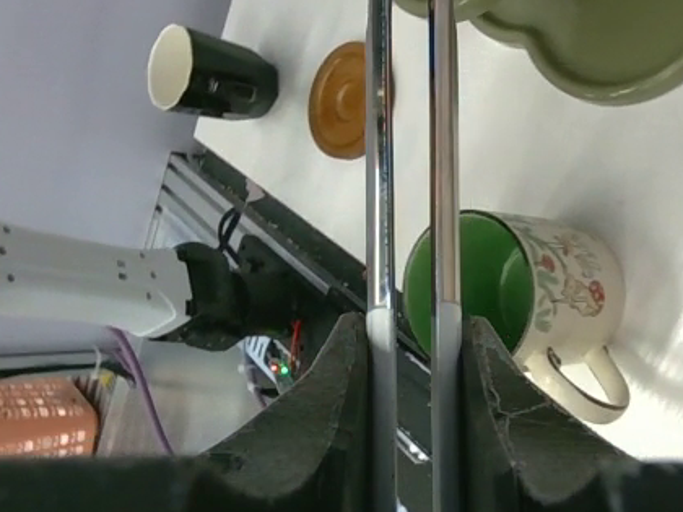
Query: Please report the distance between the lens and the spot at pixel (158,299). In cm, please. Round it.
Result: 57 centimetres
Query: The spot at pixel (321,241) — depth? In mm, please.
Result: 697 millimetres
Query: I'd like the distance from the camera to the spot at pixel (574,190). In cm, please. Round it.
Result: 48 centimetres
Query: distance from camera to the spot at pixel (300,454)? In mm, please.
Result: 79 millimetres
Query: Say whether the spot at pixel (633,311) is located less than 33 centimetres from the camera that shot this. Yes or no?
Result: No
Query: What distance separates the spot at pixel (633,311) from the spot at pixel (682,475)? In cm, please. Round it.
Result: 45 centimetres
